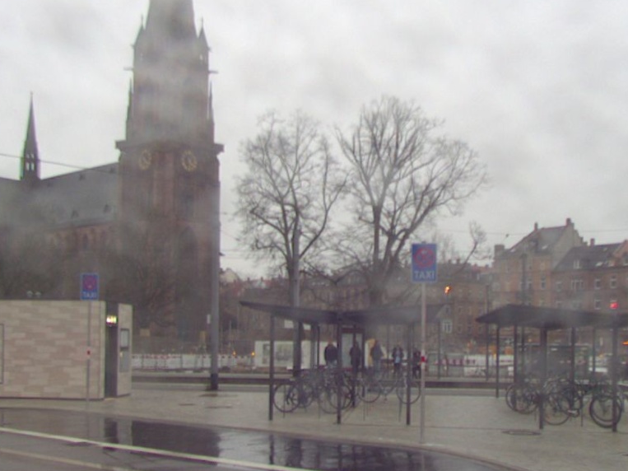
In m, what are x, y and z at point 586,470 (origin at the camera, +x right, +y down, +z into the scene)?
(3.50, 2.93, 10.30)

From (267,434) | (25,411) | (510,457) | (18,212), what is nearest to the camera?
(510,457)

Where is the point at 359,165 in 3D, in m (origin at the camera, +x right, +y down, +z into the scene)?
(3.56, -5.21, 65.16)

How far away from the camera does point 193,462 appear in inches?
450

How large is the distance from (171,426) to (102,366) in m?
7.91

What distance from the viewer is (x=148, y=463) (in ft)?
36.7

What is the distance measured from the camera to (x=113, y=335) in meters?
24.5

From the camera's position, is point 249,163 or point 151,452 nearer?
point 151,452

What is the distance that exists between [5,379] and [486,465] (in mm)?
16679

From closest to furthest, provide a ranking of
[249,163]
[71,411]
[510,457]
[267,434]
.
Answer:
[510,457] → [267,434] → [71,411] → [249,163]

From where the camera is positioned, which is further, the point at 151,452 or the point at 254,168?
the point at 254,168

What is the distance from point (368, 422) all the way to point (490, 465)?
294 inches

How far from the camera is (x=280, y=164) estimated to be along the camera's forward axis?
7016 centimetres

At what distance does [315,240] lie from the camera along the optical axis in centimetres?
6718

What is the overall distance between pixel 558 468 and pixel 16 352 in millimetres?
17373

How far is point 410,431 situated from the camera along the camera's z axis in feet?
53.6

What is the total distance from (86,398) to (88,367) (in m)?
3.74

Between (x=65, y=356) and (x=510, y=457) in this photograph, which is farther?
(x=65, y=356)

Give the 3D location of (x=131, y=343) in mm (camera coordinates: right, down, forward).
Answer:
(-5730, 3311, 25607)

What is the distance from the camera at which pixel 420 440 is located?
14122mm

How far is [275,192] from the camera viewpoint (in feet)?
218

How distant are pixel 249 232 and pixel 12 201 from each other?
2330 cm

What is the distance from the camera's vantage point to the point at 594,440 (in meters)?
15.5
